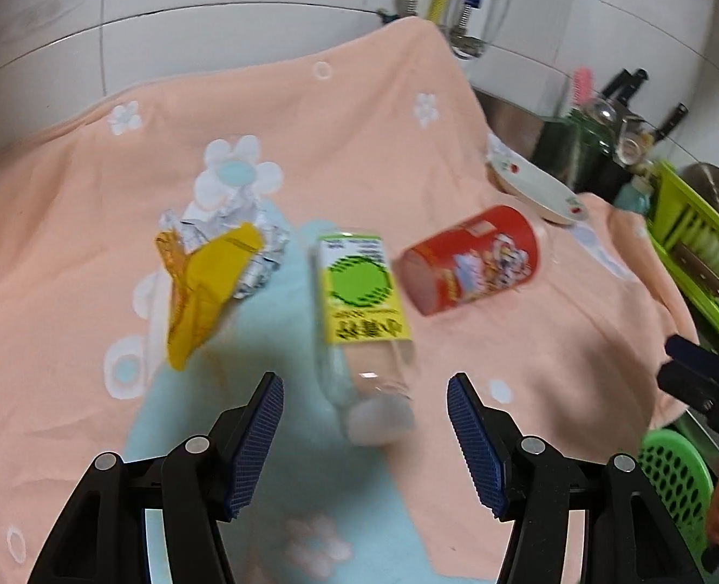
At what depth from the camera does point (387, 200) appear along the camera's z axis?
37.7cm

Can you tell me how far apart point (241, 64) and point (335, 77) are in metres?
0.116

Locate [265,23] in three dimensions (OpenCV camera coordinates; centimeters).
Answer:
(-10.7, -30.1, 27.3)

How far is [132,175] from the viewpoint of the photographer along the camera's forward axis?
0.825 ft

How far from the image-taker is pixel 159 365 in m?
0.203

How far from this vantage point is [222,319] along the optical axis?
0.240 m

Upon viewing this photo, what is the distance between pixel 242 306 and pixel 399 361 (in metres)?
0.133

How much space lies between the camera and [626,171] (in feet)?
1.519

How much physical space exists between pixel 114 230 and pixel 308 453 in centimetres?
26.9

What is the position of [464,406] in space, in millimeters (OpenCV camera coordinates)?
(33, 36, 98)

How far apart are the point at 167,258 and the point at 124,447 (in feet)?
0.425

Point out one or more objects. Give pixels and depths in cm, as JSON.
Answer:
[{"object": "plastic bottle", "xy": [360, 319], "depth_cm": 20.4}]

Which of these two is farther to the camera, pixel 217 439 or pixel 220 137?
pixel 220 137

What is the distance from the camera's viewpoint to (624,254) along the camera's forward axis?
16.51 inches

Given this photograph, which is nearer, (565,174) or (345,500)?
(345,500)

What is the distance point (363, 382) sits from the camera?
0.601 feet

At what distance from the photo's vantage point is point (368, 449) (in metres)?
0.190

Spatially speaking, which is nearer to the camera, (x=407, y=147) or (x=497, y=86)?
(x=407, y=147)
